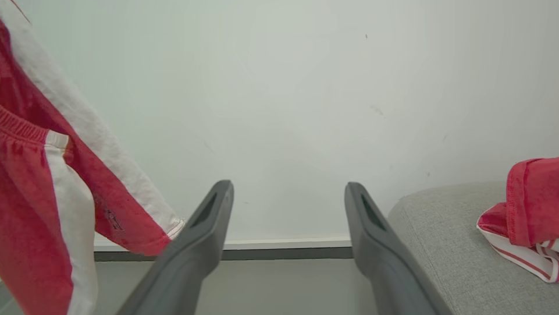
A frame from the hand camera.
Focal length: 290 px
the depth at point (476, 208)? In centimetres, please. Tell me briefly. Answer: Point (476, 208) has a depth from the camera of 37.6 centimetres.
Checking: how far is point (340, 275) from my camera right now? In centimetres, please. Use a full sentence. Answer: From the viewpoint of this photo, point (340, 275) is 75.5 centimetres away.
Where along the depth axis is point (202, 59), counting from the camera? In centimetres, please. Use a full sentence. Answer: In this image, the depth of point (202, 59) is roughly 68.2 centimetres.
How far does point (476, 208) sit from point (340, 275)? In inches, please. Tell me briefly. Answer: Point (340, 275) and point (476, 208) are 18.5 inches apart.
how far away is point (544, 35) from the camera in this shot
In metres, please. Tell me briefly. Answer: The distance from the camera to point (544, 35) is 0.552 metres.
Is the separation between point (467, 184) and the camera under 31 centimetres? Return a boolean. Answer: False
